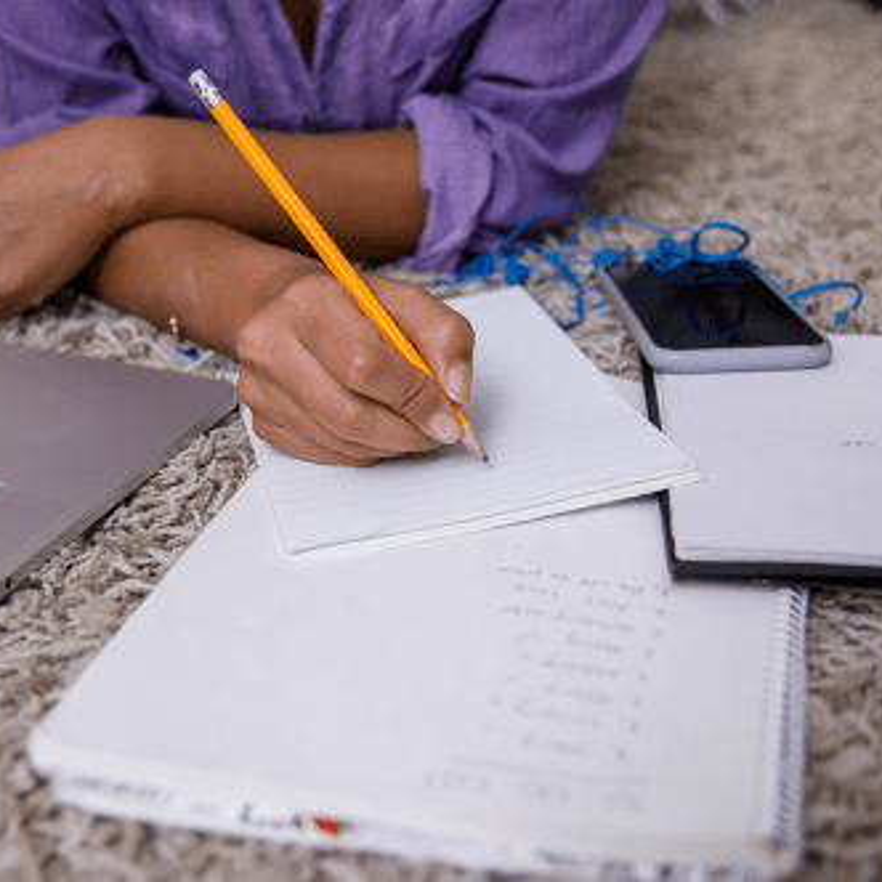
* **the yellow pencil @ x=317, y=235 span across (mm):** 6
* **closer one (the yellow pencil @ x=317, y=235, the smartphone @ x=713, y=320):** yellow pencil
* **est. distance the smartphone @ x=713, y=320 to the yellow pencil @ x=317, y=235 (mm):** 162
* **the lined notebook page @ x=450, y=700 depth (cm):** 27.5
